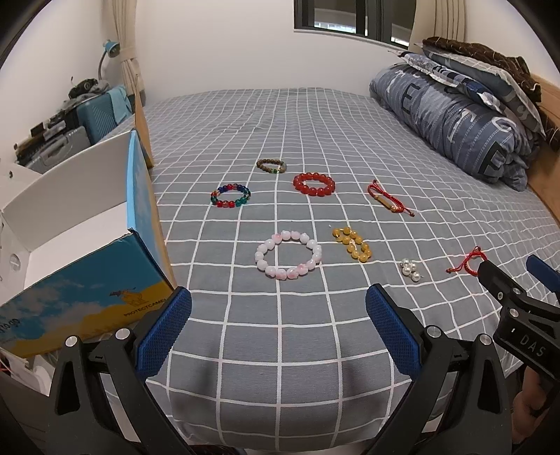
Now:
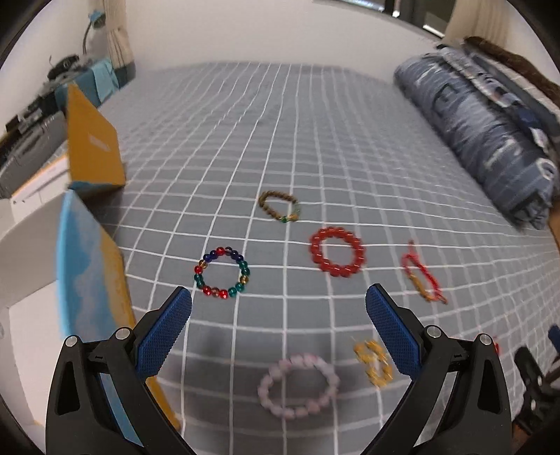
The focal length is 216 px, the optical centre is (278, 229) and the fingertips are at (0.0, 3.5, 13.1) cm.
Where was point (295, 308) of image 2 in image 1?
[284, 210]
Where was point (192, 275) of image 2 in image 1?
[209, 198]
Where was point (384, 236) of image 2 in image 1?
[352, 178]
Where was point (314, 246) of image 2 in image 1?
[296, 181]
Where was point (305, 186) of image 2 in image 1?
[290, 157]
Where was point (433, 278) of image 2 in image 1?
[397, 200]
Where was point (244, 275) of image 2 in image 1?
[246, 194]
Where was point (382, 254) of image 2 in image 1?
[350, 187]
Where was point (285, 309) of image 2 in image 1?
[276, 210]
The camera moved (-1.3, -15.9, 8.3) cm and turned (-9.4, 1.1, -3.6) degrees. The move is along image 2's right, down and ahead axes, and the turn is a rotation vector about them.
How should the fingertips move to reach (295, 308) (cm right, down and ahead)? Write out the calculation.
In image 1: (284, 210)
Lens distortion: small
Corrected for the turn = (284, 210) rotated by (9.4, -1.1, 3.6) degrees = (282, 174)
Disparity in y = 174 - 308 = -134 px
Pixels from centre = 174 - 229 = -55 px
Depth = (focal length * move down - pixels from centre * move ahead) / disparity = (216 * (-15.9) - (-55) * 8.3) / (-134) = (-3434.4 - (-456.5)) / (-134) = -2977.9 / (-134) = 22.2 cm
Right of the camera: about 1.9 cm
Down from the camera: about 8.5 cm
Offset = (right, down, depth) - fingertips = (1.9, 8.5, 22.2) - (0.0, 3.5, 13.1) = (1.9, 5.0, 9.1) cm
Between the fingers? no
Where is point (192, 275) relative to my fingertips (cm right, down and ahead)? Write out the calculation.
In image 1: (209, 198)
Lens distortion: small
Corrected for the turn = (209, 198) rotated by (9.4, -1.1, 3.6) degrees = (205, 156)
Disparity in y = 156 - 275 = -119 px
Pixels from centre = 156 - 229 = -73 px
Depth = (focal length * move down - pixels from centre * move ahead) / disparity = (216 * (-15.9) - (-73) * 8.3) / (-119) = (-3434.4 - (-605.9)) / (-119) = -2828.5 / (-119) = 23.8 cm
Right of the camera: about -10.2 cm
Down from the camera: about 5.4 cm
Offset = (right, down, depth) - fingertips = (-10.2, 5.4, 23.8) - (0.0, 3.5, 13.1) = (-10.2, 1.9, 10.7) cm
Between the fingers? no
